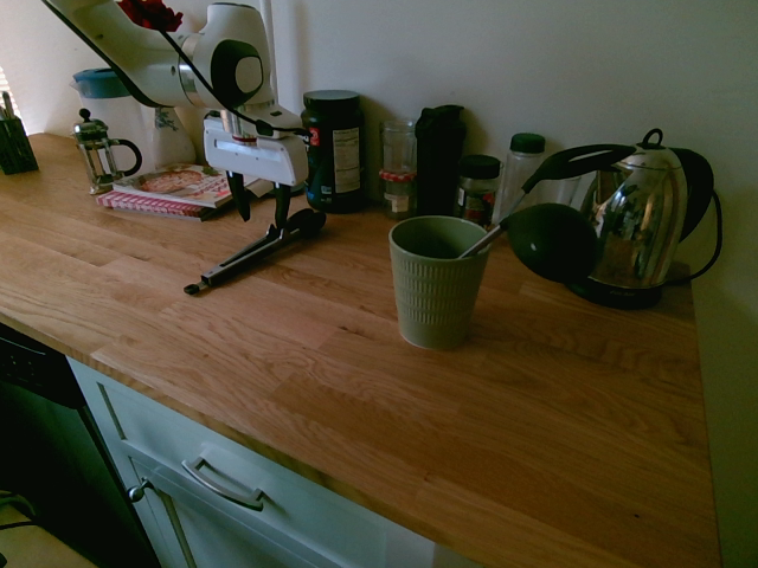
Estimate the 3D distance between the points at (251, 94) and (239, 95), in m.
0.024
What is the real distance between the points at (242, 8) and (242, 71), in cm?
10.0
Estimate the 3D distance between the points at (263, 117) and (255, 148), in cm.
6.6
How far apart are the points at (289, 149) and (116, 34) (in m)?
0.255
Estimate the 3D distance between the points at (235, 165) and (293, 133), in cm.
13.5
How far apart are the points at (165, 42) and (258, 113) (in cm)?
15.2
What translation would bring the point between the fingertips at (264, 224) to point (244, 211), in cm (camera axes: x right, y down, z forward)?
-3.8, -2.4, 0.3
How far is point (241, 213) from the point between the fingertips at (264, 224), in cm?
4.8
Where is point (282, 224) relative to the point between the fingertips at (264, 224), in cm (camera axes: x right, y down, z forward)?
4.0, 0.4, -3.3
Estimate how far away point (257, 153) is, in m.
0.759
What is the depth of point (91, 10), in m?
0.507
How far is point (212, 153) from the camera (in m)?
0.805
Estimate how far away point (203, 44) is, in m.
0.588
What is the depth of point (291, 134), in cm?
72.3
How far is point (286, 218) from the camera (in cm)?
82.3
